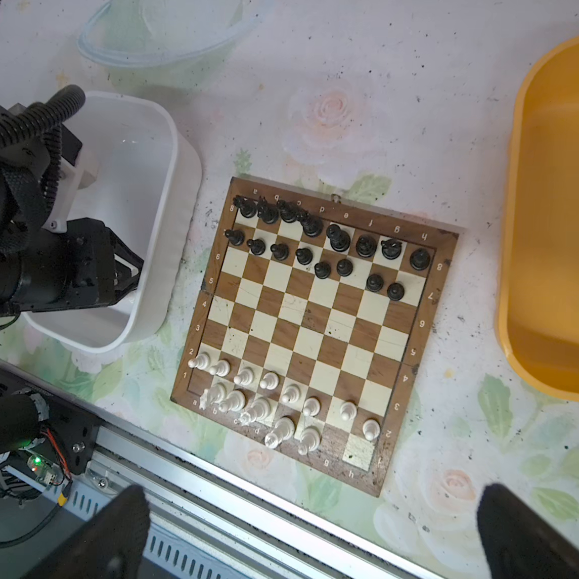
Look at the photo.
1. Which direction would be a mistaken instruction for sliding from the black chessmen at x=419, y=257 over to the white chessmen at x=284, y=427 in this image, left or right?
Right
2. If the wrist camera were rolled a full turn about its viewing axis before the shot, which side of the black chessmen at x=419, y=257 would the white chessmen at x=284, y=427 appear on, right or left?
Left
